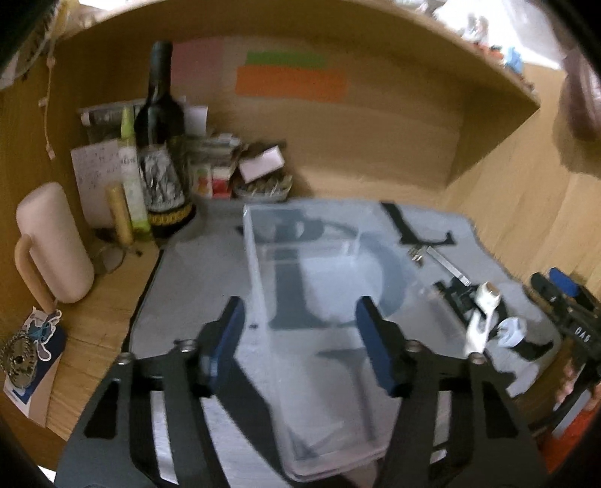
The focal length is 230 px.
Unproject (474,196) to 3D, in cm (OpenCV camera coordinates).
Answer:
(39.6, -10.5, 40.9)

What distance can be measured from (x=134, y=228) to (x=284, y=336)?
0.289 meters

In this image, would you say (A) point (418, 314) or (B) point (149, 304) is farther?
(A) point (418, 314)

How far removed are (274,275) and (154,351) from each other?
0.167 meters

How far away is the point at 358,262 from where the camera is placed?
31.8cm

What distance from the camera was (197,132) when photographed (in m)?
0.289

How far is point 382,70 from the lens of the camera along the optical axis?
13.34 inches

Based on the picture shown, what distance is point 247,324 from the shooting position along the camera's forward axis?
22.1 centimetres

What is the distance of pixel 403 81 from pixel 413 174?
0.732ft

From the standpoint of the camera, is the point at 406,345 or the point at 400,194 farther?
the point at 400,194

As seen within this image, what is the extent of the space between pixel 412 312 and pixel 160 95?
40.6 cm

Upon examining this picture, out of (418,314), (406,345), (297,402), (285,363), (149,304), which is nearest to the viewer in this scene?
(406,345)

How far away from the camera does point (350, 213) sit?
0.293 metres

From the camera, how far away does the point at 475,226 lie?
16.28 inches

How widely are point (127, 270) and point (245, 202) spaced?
0.215m

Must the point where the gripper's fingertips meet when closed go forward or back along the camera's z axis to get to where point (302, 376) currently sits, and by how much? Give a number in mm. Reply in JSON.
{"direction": "forward", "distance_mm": 52}

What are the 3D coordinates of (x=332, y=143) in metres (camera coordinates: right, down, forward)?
(0.062, -0.200, 0.431)

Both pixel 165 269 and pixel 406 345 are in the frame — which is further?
pixel 165 269

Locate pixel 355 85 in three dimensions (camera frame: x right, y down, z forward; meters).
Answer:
(0.105, -0.304, 0.360)

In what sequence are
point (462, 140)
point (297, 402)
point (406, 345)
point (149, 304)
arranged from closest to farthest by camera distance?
point (406, 345) < point (297, 402) < point (149, 304) < point (462, 140)

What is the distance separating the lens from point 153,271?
264mm

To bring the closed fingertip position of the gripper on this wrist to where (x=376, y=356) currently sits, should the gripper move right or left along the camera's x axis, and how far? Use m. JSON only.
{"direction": "right", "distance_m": 0.029}

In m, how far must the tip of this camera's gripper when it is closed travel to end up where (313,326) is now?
0.111

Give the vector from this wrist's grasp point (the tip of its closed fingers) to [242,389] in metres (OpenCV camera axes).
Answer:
(-0.050, 0.090, 0.034)

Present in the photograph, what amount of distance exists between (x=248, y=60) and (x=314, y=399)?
0.496m

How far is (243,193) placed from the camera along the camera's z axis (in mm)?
371

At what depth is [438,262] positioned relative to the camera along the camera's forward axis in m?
0.344
